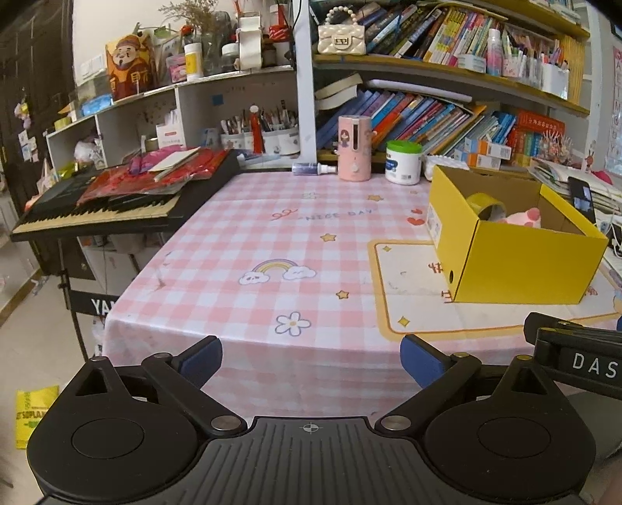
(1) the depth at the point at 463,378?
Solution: 78 millimetres.
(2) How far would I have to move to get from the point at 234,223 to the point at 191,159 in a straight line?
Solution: 336 millimetres.
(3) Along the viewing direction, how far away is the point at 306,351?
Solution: 297 millimetres.
